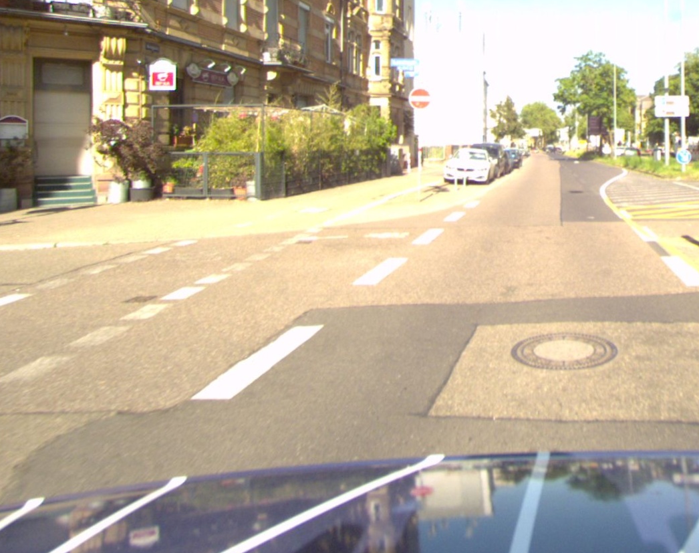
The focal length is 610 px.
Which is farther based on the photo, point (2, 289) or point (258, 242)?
point (258, 242)

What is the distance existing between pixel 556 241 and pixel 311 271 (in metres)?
3.62

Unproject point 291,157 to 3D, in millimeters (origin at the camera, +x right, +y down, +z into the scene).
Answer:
(-1481, -3360, 18220)

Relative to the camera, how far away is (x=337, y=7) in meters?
29.0

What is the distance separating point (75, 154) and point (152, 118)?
1.90 metres

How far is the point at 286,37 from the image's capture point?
2460 cm

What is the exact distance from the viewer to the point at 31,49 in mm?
16505

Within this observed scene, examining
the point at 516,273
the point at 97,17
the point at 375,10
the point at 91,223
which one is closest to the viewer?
the point at 516,273

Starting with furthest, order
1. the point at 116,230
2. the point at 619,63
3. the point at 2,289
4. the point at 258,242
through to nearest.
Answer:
the point at 619,63 → the point at 116,230 → the point at 258,242 → the point at 2,289

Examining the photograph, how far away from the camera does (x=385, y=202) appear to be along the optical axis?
17370 millimetres

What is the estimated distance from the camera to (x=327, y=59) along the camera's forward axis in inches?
1108

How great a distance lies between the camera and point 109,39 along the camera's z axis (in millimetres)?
16481

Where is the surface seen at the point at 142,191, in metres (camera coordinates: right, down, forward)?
(-4.80, -2.27, 17.44)

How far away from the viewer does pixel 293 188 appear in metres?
18.5

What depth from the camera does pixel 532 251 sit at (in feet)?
28.3

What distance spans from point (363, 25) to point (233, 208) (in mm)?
19769

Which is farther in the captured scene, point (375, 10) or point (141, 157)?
point (375, 10)

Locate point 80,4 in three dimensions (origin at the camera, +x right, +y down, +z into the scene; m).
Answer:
(-6.31, -6.75, 16.67)

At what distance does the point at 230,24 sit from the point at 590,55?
49.3 m

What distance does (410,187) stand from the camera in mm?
22235

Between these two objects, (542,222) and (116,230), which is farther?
(116,230)

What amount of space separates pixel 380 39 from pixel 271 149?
19014 millimetres

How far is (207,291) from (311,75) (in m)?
20.1
